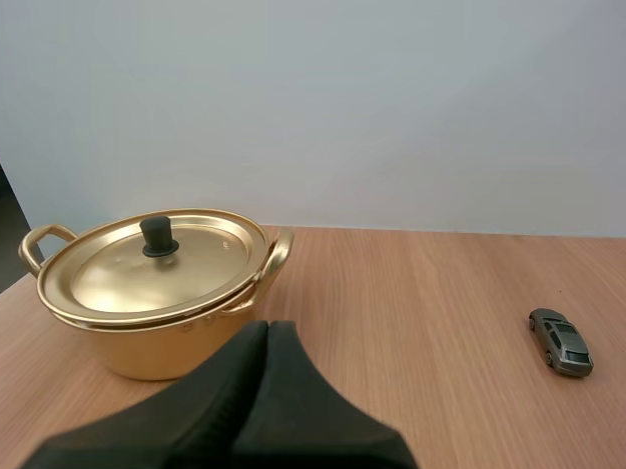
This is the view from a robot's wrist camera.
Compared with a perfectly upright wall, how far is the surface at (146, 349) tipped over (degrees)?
11

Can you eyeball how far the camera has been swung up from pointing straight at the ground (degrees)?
62

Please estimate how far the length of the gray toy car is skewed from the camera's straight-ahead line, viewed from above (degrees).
3

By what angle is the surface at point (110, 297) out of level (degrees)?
9

